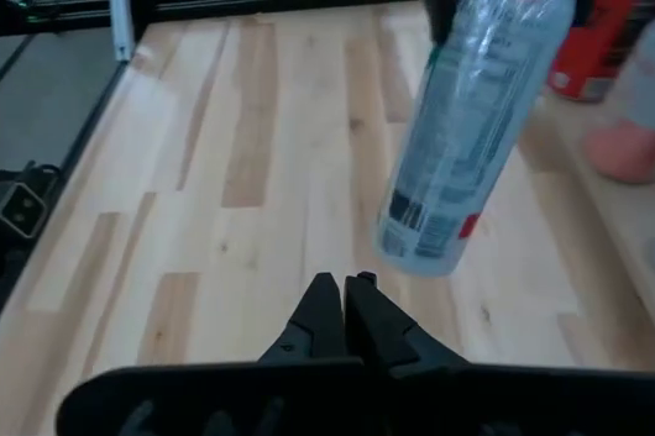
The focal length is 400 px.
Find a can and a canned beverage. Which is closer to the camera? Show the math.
Can: pixel (488, 67), depth ≈ 18.6 cm
Canned beverage: pixel (642, 129), depth ≈ 28.1 cm
Depths: 18.6 < 28.1
Answer: can
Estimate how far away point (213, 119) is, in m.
0.500
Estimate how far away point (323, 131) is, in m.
0.466
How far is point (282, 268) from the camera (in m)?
0.363
